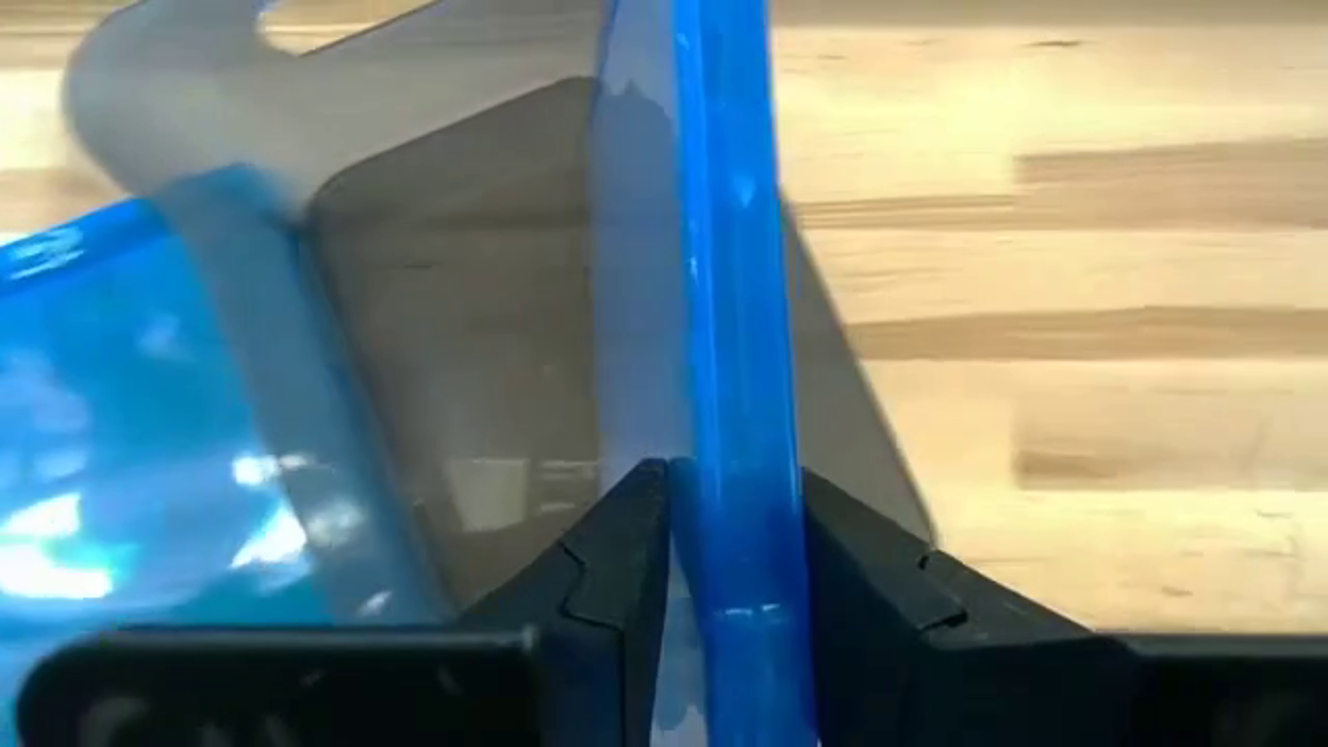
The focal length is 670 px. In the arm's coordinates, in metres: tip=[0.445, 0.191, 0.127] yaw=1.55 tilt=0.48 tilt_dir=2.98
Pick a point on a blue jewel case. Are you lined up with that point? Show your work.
Blue jewel case: at (723, 291)
Going straight down, the gripper lands at: (731, 496)
Offset right in the picture: about -0.006 m
Offset up in the picture: about 0.027 m
Picture right, in the arm's axes = (cos(yaw), sin(yaw)) = (cos(1.55), sin(1.55)) = (0.021, 1.000)
Picture up, in the arm's axes = (-sin(yaw), cos(yaw)) = (-1.000, 0.021)
Move = offset right * picture right + offset up * picture up = -0.006 * (0.021, 1.000) + 0.027 * (-1.000, 0.021) = (-0.027, -0.005) m
Target = tip + move = (0.445, 0.191) + (-0.027, -0.005) = (0.418, 0.186) m
Length of the move = sqrt((-0.027)^2 + (-0.005)^2) = 0.027 m
Lined up (within 0.02 m)? 0.027 >= 0.02, so no
